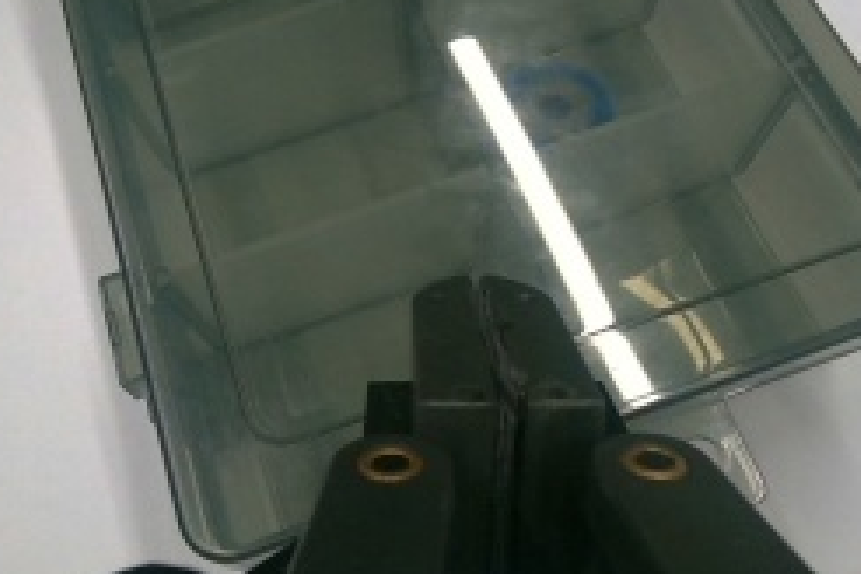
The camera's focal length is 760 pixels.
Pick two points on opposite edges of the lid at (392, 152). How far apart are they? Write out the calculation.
Real size ≈ 13.6 cm
Edges: (118, 221), (834, 42)
Apparent size = √((834 − 118)² + (221 − 42)²) = 738 px
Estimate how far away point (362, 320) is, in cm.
17.0
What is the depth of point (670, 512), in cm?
6.3
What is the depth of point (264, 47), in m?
0.16
